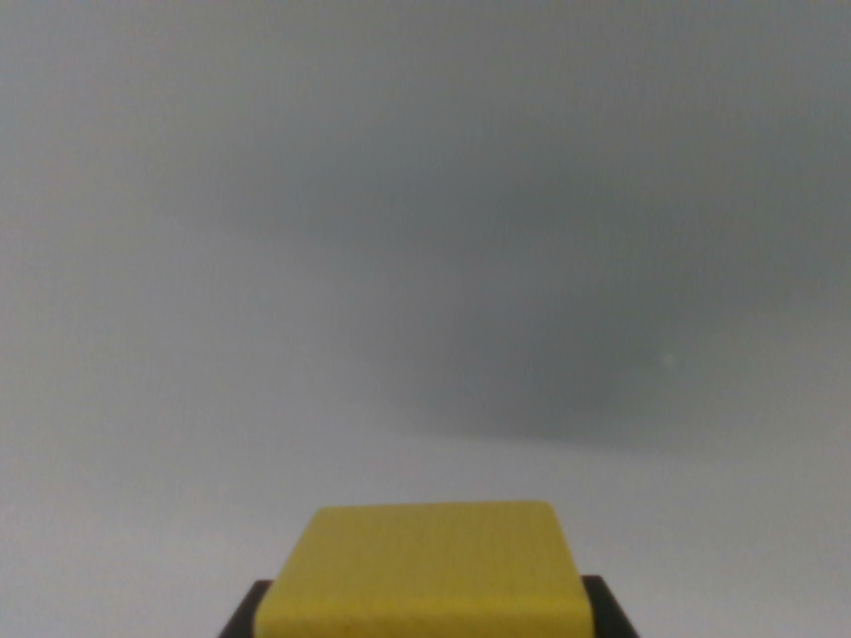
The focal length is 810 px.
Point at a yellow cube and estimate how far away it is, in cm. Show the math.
Position in the image: (439, 570)
Endpoints: (283, 569), (576, 569)
Size in pixels = 576 − 283 = 293 px
True size ≈ 4.3 cm
Distance from the camera = focal length × true size ÷ size in pixels = 810 × 4.3 ÷ 293 = 11.9 cm
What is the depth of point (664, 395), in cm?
22.3
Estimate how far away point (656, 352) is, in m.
0.222
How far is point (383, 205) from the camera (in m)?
0.223
